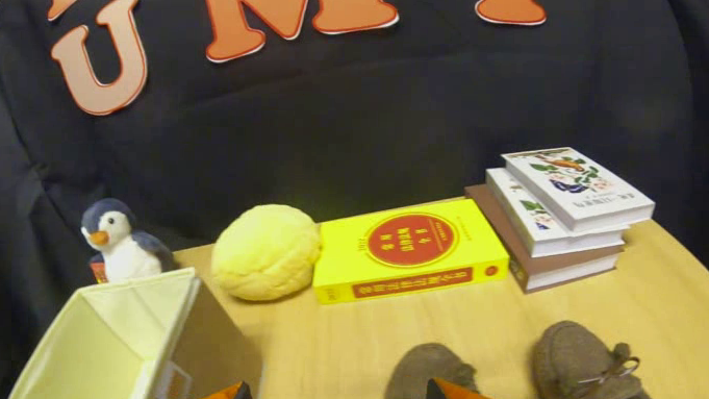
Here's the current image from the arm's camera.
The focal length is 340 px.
> relative to the round yellow plush ball at x=266, y=249, is the penguin toy at x=135, y=254 left or right in the picture?
left
> Would the gripper, opening to 6.5 centimetres, be wide enough for the round yellow plush ball at x=266, y=249? Write 1 for yes and 0 for no.
0
> In the camera view, which way is the penguin toy at x=135, y=254 from the thick yellow book at x=427, y=247: left or right?
left
